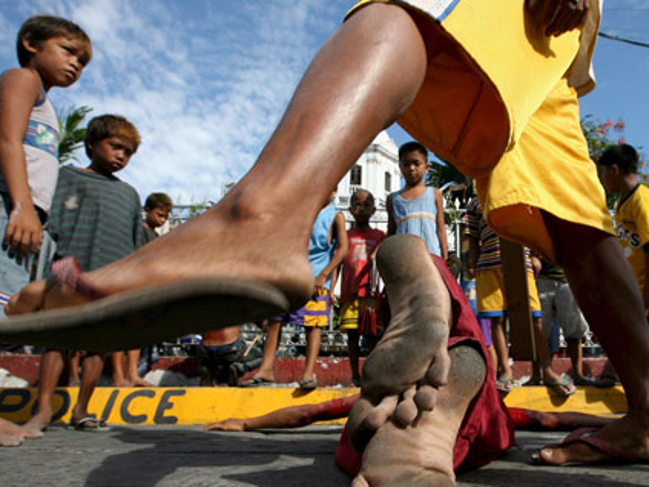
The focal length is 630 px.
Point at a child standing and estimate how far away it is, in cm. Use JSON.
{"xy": [92, 245], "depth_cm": 256.1}
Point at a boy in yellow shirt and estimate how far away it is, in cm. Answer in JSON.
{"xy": [648, 254], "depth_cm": 299.3}
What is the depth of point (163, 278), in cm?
84.8
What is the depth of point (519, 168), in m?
1.406
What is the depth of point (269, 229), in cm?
89.1
